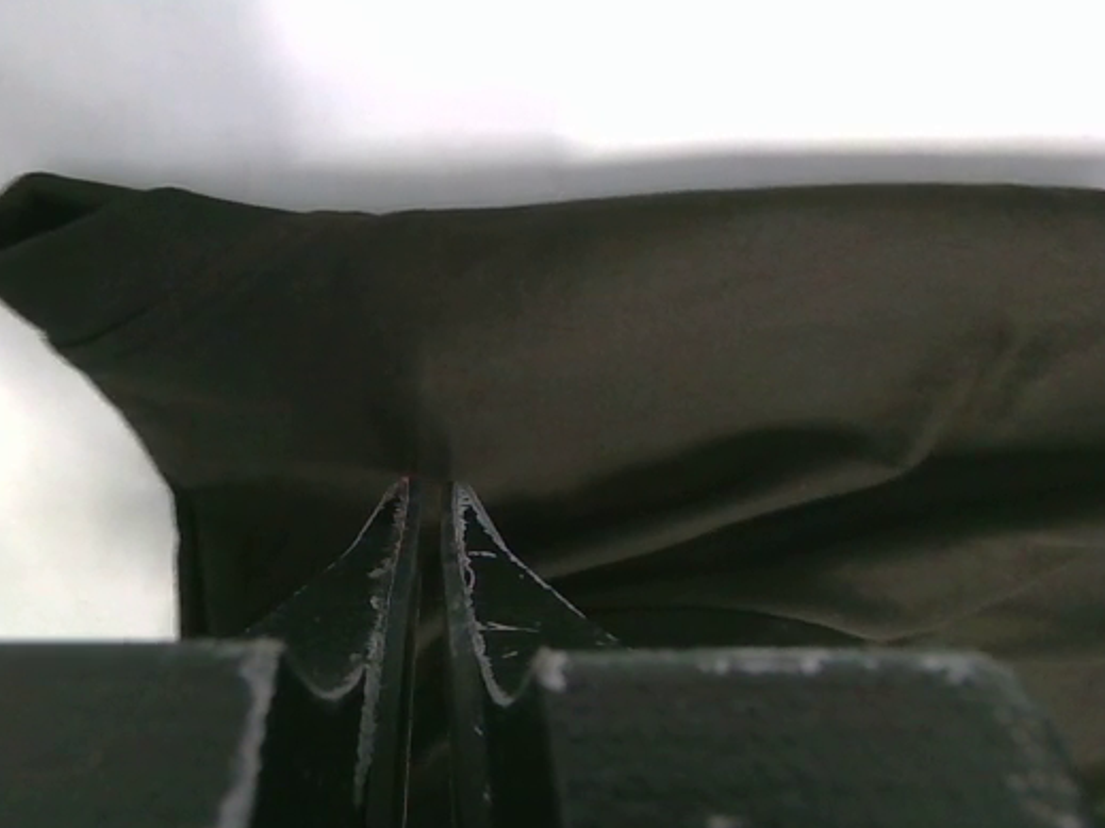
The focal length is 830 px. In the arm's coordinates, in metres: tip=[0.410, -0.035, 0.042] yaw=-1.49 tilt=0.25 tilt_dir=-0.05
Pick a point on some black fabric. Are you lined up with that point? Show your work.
Black fabric: pixel (805, 416)
Spot straight below the gripper: (424, 440)
Gap right in the image ≈ 0.080 m
Gap up in the image ≈ -0.002 m
Image right, in the arm's axes = (cos(yaw), sin(yaw)) = (cos(-1.49), sin(-1.49)) = (0.081, -0.997)
Image up, in the arm's axes = (-sin(yaw), cos(yaw)) = (0.997, 0.081)
Move = gap right × image right + gap up × image up = 0.080 × (0.081, -0.997) + (-0.002) × (0.997, 0.081) = (0.004, -0.080) m
Goal = tip + move = (0.410, -0.035) + (0.004, -0.080) = (0.414, -0.115) m
Distance to move = √(0.004² + (-0.080)²) = 0.080 m
Lined up (within 0.02 m)? 0.080 ≥ 0.02, so no
